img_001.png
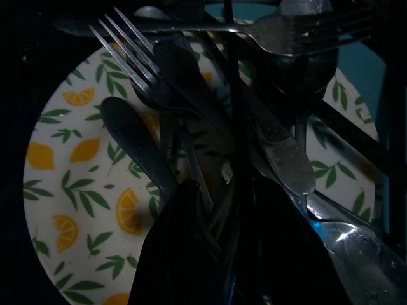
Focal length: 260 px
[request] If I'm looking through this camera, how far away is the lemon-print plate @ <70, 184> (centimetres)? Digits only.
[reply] 13.4
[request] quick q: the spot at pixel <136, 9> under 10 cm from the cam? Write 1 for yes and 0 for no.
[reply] 0
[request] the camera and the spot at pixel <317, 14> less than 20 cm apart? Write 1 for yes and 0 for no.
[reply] 1
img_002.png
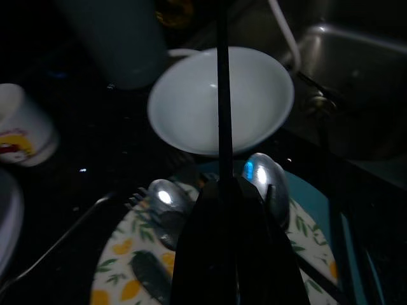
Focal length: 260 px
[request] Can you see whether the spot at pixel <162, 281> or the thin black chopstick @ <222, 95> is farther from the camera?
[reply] spot at pixel <162, 281>
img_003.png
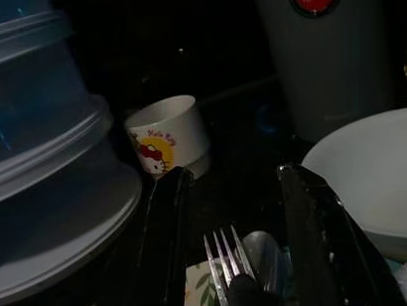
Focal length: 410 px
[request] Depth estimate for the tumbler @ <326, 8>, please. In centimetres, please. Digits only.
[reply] 35.5
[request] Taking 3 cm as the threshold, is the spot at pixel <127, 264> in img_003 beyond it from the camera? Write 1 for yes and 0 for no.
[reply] 1
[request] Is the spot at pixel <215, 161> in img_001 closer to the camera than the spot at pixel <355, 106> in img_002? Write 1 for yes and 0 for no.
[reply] 1
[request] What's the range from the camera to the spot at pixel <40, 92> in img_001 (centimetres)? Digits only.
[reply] 16.0
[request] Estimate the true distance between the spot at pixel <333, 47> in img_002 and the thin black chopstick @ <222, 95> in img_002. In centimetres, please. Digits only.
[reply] 62.9
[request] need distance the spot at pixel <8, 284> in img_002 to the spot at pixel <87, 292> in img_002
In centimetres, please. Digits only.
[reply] 8.9
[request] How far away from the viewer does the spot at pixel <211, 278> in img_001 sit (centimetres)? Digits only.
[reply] 7.7
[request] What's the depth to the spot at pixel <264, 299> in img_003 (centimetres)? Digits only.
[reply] 20.6
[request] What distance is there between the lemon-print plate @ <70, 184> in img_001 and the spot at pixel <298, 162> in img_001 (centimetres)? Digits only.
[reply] 11.7
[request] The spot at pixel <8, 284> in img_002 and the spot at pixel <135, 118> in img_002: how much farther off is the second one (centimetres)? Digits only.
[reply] 10.8
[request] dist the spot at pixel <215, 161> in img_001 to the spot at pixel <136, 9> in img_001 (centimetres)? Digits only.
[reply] 10.5
